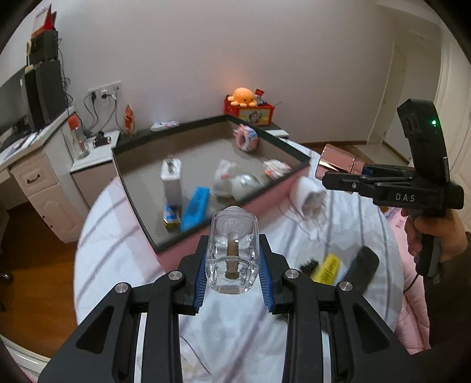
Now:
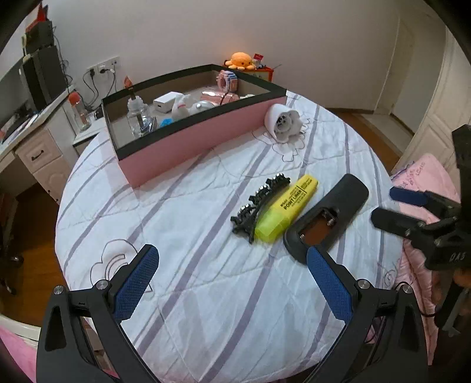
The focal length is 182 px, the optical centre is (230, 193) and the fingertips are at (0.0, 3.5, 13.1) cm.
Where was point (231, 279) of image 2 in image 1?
[277, 355]
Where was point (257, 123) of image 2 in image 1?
[282, 195]
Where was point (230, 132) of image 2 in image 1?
[261, 211]
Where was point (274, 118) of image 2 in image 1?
[302, 195]
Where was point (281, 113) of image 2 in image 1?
[311, 191]
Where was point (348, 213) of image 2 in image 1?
[364, 286]
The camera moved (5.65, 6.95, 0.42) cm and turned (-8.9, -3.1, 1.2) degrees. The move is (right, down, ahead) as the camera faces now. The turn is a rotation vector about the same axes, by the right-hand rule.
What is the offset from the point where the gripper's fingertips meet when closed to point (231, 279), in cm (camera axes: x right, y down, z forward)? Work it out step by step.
In image 1: (277, 355)
Lens distortion: too large to triangulate
Depth ≈ 13.8 cm
Right of the camera ≈ 0.1 cm
Down from the camera ≈ 7.1 cm
From the fingertips = (right, down, depth) - fingertips = (0.1, 7.1, 13.8) - (0.0, 3.5, 13.1) = (0.1, 3.6, 0.7) cm
Between the fingers? no
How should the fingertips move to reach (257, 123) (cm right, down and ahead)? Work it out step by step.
In image 1: (282, 195)
Lens distortion: too large to triangulate
Depth ≈ 26.6 cm
Right of the camera ≈ 4.1 cm
Down from the camera ≈ -10.8 cm
From the fingertips = (right, down, depth) - fingertips = (4.1, -10.8, 26.6) - (0.0, 3.5, 13.1) = (4.1, -14.3, 13.5) cm
Between the fingers? no
